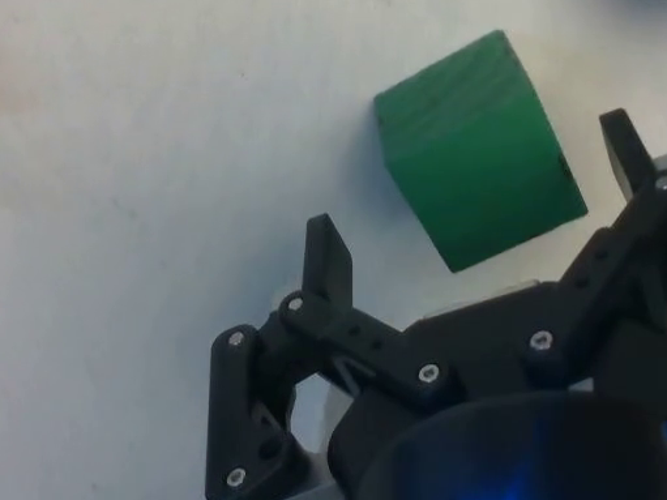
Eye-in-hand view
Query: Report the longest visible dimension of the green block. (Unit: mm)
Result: It measures roughly 67 mm.
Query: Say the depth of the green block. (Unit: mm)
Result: 237 mm.
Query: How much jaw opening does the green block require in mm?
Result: About 47 mm, judging by the image.
